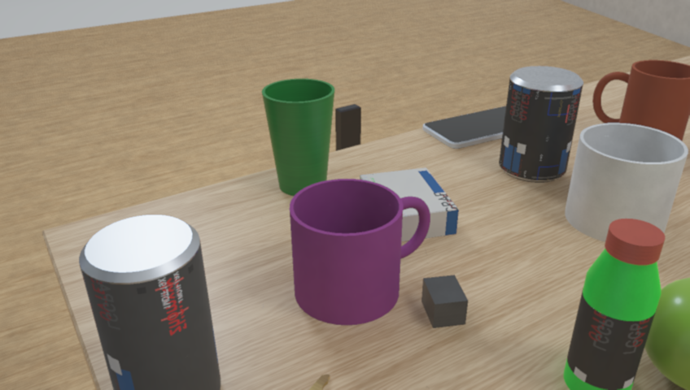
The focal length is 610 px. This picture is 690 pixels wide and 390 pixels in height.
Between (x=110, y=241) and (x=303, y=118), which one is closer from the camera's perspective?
(x=110, y=241)

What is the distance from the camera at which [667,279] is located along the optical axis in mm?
507

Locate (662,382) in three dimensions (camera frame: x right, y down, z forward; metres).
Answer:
(0.214, 0.127, 0.408)

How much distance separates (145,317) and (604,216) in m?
0.410

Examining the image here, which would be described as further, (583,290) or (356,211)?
(356,211)

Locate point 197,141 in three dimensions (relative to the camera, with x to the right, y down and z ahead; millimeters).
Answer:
(-645, -233, 2642)

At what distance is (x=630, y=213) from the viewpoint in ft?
1.757

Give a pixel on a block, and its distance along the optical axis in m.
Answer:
[444,301], 0.447 m

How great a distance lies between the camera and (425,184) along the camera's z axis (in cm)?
59.7

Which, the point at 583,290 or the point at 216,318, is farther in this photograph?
the point at 216,318

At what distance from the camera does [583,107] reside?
85.4 cm

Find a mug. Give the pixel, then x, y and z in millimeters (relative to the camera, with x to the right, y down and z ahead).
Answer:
(622, 180), at (241, -12, 524)

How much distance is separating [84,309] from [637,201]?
473mm

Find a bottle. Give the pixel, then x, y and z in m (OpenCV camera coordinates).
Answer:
[616, 309], at (0.159, 0.067, 0.355)

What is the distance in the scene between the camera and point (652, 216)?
538 mm

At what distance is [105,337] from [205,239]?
0.227 meters

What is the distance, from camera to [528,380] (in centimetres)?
41.0

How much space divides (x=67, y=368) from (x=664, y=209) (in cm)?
139.6

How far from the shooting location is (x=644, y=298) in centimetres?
34.9

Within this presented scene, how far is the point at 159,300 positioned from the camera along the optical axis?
12.85 inches
